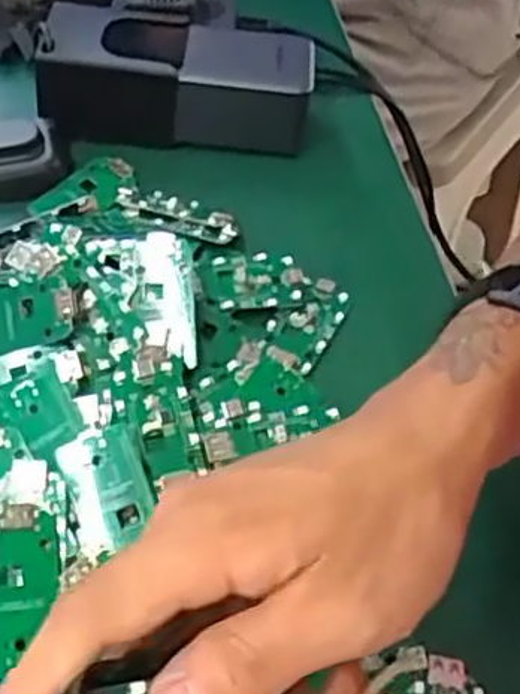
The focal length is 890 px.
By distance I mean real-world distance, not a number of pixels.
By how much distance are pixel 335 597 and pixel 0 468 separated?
17.4 cm

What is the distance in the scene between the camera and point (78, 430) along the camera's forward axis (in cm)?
36.7

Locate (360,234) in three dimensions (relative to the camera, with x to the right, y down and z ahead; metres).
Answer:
(0.053, -0.060, 0.476)

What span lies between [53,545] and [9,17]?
14.80 inches

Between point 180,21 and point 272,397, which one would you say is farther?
point 180,21

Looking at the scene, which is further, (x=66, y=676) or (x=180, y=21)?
(x=180, y=21)

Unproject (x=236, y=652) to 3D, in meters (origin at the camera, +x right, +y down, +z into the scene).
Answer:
(-0.007, 0.079, 0.234)

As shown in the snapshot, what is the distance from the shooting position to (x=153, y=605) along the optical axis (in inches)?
9.21

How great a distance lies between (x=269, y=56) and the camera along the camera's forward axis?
50.1cm

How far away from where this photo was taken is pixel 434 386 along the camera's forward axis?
0.973 feet

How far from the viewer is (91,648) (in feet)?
0.746

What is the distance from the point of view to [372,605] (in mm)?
240

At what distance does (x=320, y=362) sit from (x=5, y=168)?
203mm

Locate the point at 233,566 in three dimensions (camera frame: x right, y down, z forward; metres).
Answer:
(-0.007, 0.058, 0.239)

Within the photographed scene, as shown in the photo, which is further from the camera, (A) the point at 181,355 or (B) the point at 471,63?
(B) the point at 471,63

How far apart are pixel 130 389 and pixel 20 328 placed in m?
0.063

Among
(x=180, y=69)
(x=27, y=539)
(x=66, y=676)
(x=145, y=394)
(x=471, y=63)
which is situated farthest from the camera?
(x=471, y=63)

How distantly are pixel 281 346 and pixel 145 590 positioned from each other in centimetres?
21.5

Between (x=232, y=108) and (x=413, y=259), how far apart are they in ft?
0.443

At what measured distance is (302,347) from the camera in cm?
43.7

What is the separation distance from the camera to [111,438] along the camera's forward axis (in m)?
0.360

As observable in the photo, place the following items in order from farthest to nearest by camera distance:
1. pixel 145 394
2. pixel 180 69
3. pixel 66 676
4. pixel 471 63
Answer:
pixel 471 63 → pixel 180 69 → pixel 145 394 → pixel 66 676

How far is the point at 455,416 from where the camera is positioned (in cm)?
28.1
